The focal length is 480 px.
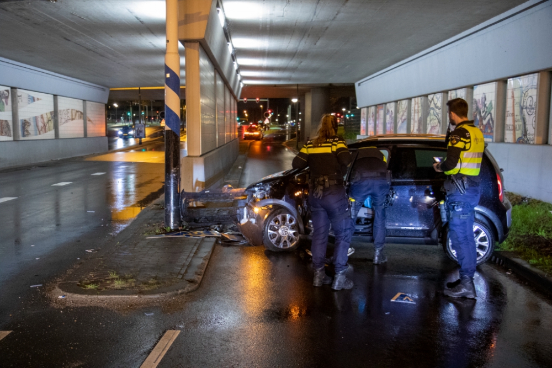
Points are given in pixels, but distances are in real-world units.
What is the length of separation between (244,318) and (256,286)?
103 centimetres

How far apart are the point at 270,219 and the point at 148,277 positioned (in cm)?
207

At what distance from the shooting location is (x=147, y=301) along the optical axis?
530 cm

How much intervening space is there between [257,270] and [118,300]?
6.33 feet

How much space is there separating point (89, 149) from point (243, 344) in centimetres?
2884

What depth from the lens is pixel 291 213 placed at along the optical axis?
7.21 meters

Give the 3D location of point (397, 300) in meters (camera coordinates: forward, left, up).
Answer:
(5.40, -1.35, -1.30)

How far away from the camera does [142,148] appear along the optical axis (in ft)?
124

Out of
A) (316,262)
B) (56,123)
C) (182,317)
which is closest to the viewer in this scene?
(182,317)

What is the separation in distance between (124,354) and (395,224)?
4131 millimetres

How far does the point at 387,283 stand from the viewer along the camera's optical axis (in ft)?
19.6

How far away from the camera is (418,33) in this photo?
14469mm

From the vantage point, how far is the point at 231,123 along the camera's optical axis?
2814cm

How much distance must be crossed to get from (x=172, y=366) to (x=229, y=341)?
0.62m

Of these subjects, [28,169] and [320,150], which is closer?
[320,150]

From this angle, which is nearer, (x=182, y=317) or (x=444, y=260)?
(x=182, y=317)

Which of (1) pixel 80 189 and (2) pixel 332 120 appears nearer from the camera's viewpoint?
(2) pixel 332 120

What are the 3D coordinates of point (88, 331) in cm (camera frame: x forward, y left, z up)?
(454, 176, -138)

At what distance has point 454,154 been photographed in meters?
5.43

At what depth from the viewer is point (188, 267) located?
20.8 ft

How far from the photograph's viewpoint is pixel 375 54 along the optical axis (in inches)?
729

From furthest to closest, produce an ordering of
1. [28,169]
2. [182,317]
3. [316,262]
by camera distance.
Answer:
1. [28,169]
2. [316,262]
3. [182,317]

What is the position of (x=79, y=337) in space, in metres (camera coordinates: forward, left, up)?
(4.39, 1.78, -1.40)
